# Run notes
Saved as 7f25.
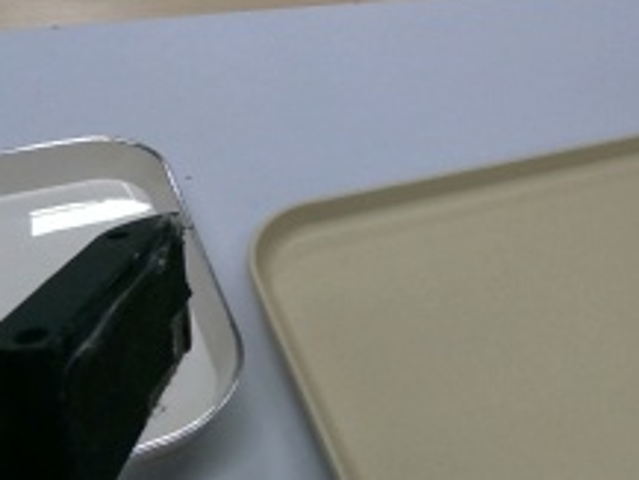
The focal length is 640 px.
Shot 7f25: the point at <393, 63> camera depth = 16 in
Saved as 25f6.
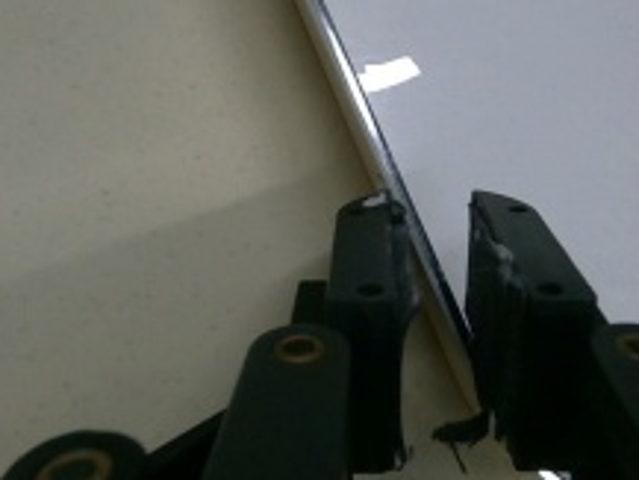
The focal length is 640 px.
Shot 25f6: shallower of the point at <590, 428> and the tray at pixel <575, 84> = the point at <590, 428>
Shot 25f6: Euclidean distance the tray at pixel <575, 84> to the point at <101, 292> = 5 in
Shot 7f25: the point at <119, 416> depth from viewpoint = 3 in
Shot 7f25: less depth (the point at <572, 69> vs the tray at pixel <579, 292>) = the tray at pixel <579, 292>
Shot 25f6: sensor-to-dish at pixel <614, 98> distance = 6 in
